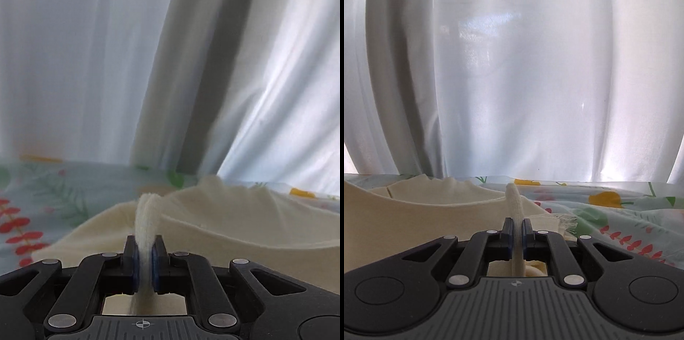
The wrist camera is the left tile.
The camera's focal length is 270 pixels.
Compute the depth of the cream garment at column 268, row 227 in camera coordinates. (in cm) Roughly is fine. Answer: about 32 cm
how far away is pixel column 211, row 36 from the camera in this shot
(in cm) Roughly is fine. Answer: about 29 cm
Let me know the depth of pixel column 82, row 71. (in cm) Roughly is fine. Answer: about 29 cm
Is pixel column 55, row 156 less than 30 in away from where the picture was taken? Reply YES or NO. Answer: YES
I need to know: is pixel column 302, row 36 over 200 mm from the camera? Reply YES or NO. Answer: YES
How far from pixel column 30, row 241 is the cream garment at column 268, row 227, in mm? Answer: about 269 mm
